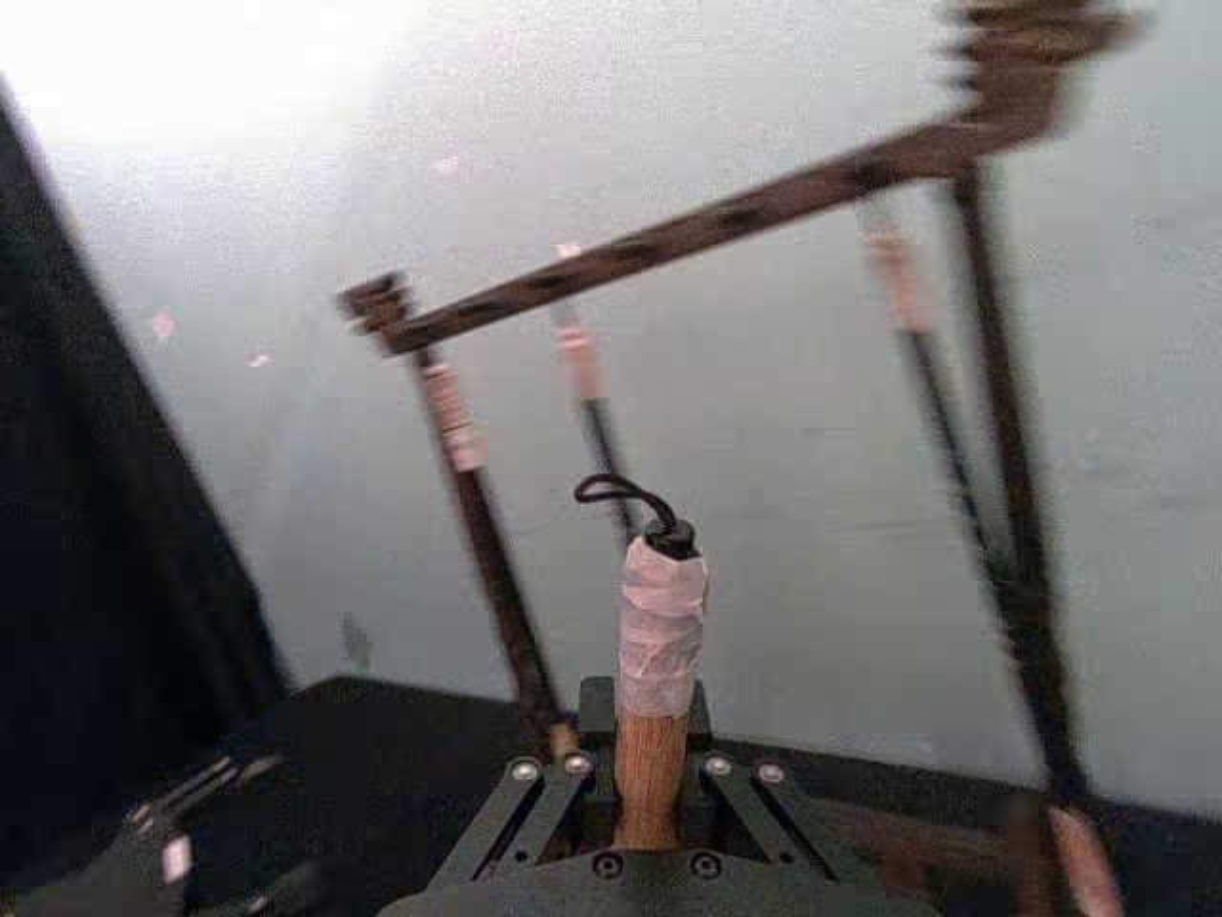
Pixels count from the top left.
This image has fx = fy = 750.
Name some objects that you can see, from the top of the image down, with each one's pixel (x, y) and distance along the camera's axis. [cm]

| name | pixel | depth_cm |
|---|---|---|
| black stick with tape | [892, 258] | 20.3 |
| black stick with tape | [380, 304] | 36.2 |
| black stick with tape | [575, 341] | 28.5 |
| black stick with tape | [1026, 595] | 21.9 |

